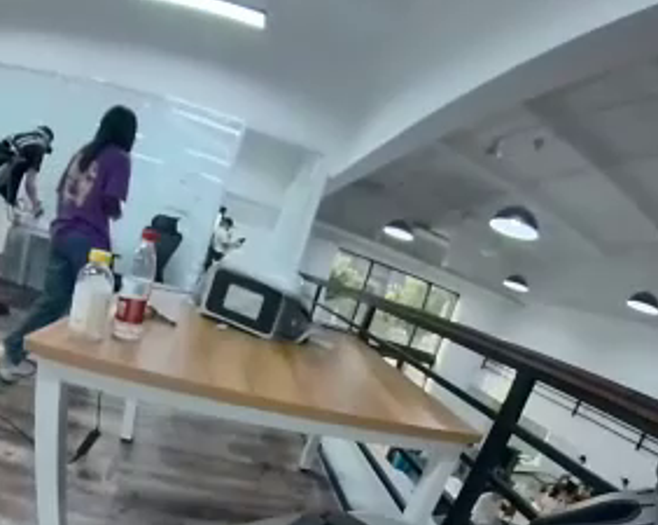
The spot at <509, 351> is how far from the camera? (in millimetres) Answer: 1053 mm
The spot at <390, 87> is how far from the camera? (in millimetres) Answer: 3140 mm
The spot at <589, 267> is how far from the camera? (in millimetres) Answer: 6026 mm
